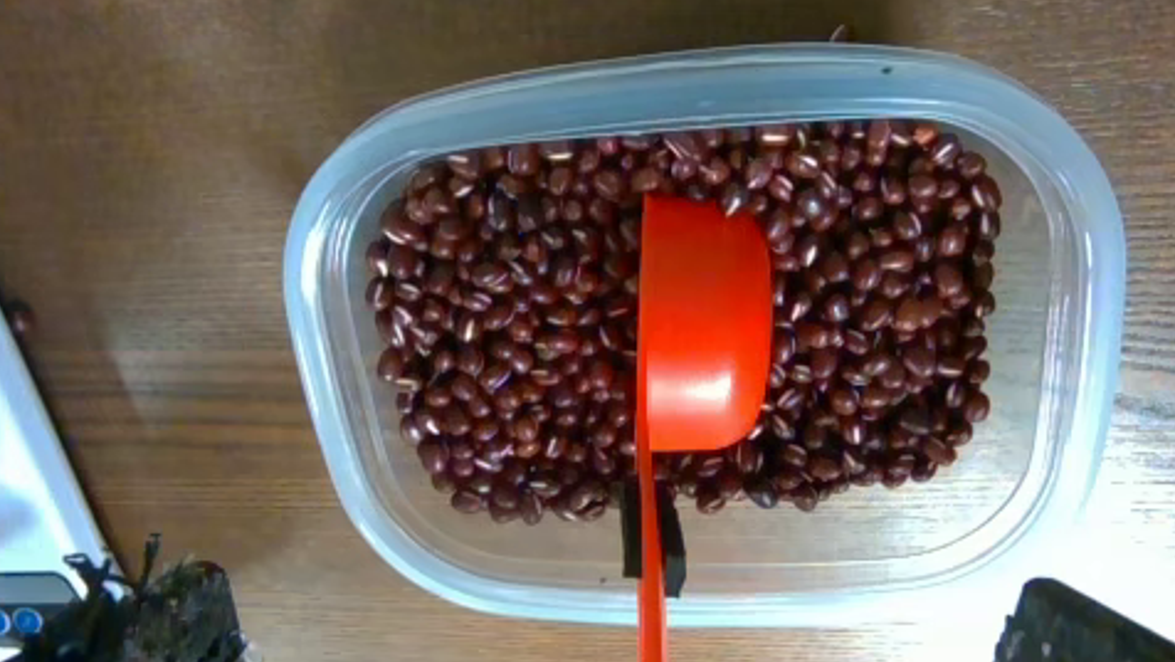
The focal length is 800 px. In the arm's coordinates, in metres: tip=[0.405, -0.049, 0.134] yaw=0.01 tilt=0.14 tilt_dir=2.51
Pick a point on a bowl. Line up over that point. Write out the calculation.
Bowl: pixel (1023, 490)
Where the gripper would land: (672, 364)
Offset right in the image: about 0.074 m
Offset up in the image: about -0.025 m
Image right, in the arm's axes = (cos(yaw), sin(yaw)) = (cos(0.01), sin(0.01)) = (1.000, 0.010)
Image up, in the arm's axes = (-sin(yaw), cos(yaw)) = (-0.010, 1.000)
Move = offset right * image right + offset up * image up = 0.074 * (1.000, 0.010) + (-0.025) * (-0.010, 1.000) = (0.074, -0.024) m
Target = tip + move = (0.405, -0.049) + (0.074, -0.024) = (0.479, -0.073) m
Length of the move = sqrt(0.074^2 + (-0.024)^2) = 0.078 m
Lined up before moving (within 0.02 m)? 0.078 >= 0.02, so no
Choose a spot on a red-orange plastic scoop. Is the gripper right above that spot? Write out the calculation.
Red-orange plastic scoop: pixel (704, 300)
Where the gripper would land: (672, 364)
Offset right in the image: about 0.006 m
Offset up in the image: about 0.012 m
Image right, in the arm's axes = (cos(yaw), sin(yaw)) = (cos(0.01), sin(0.01)) = (1.000, 0.010)
Image up, in the arm's axes = (-sin(yaw), cos(yaw)) = (-0.010, 1.000)
Move = offset right * image right + offset up * image up = 0.006 * (1.000, 0.010) + 0.012 * (-0.010, 1.000) = (0.006, 0.012) m
Target = tip + move = (0.405, -0.049) + (0.006, 0.012) = (0.411, -0.037) m
Length of the move = sqrt(0.006^2 + 0.012^2) = 0.013 m
Lined up (within 0.02 m)? 0.013 < 0.02, so yes
